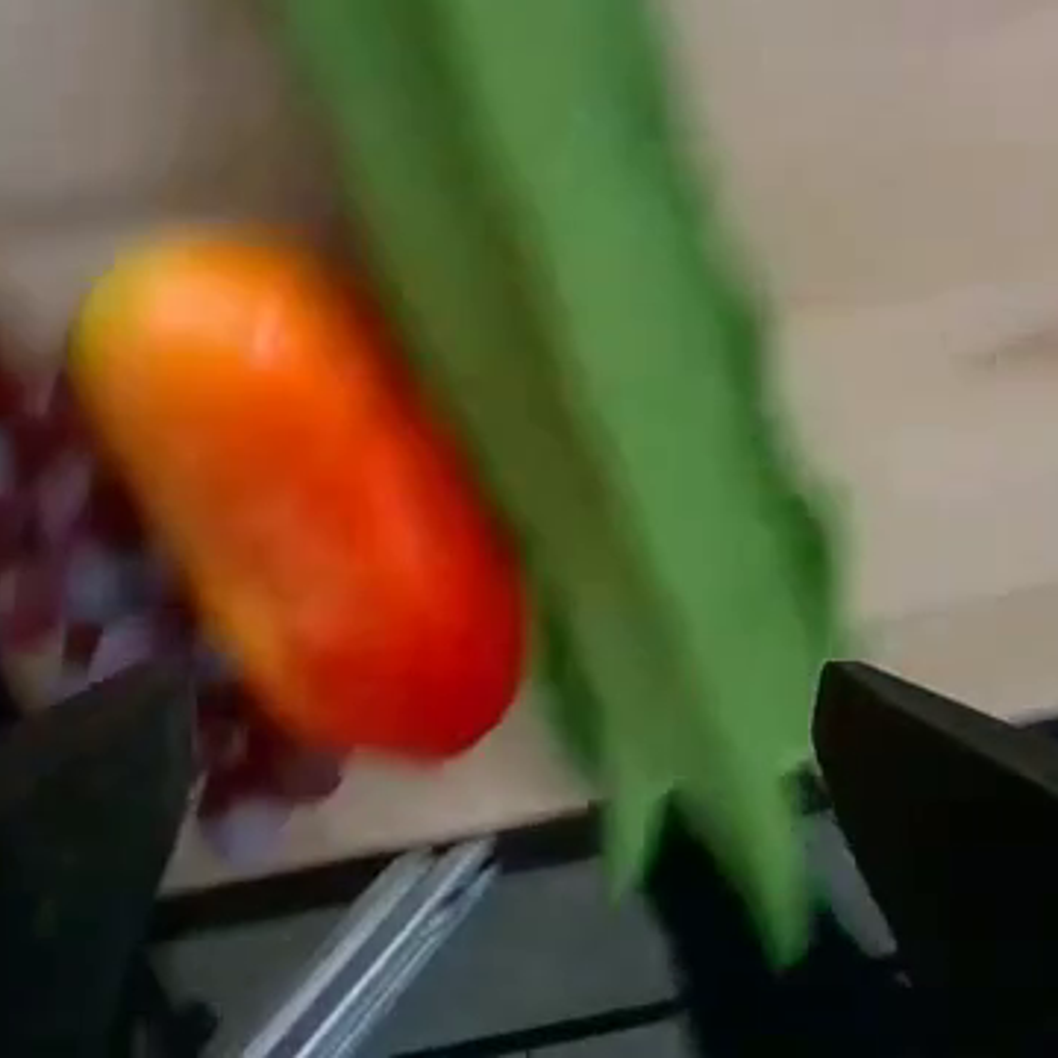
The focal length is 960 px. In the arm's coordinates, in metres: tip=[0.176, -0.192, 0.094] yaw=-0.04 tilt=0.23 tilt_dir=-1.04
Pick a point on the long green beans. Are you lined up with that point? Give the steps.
Long green beans: at (580, 442)
Where the gripper would land: (449, 453)
Error right in the picture ≈ 0.023 m
Error up in the picture ≈ -0.001 m
Picture right, in the arm's axes = (cos(yaw), sin(yaw)) = (cos(-0.04), sin(-0.04)) = (0.999, -0.040)
Picture up, in the arm's axes = (-sin(yaw), cos(yaw)) = (0.040, 0.999)
Move = error right · picture right + error up · picture up = 0.023 · (0.999, -0.040) + (-0.001) · (0.040, 0.999) = (0.023, -0.002) m
Goal = tip + move = (0.176, -0.192) + (0.023, -0.002) = (0.199, -0.194) m
Distance to move = √(0.023² + (-0.002)²) = 0.023 m
Lined up (within 0.02 m)? 0.023 ≥ 0.02, so no
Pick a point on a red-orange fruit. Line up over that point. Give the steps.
Red-orange fruit: at (301, 486)
Where the gripper would land: (449, 453)
Error right in the picture ≈ -0.026 m
Error up in the picture ≈ -0.001 m
Picture right, in the arm's axes = (cos(yaw), sin(yaw)) = (cos(-0.04), sin(-0.04)) = (0.999, -0.040)
Picture up, in the arm's axes = (-sin(yaw), cos(yaw)) = (0.040, 0.999)
Move = error right · picture right + error up · picture up = -0.026 · (0.999, -0.040) + (-0.001) · (0.040, 0.999) = (-0.026, 0.000) m
Goal = tip + move = (0.176, -0.192) + (-0.026, 0.000) = (0.150, -0.192) m
Distance to move = √((-0.026)² + 0.000²) = 0.026 m
Lined up before moving (within 0.02 m)? 0.026 ≥ 0.02, so no
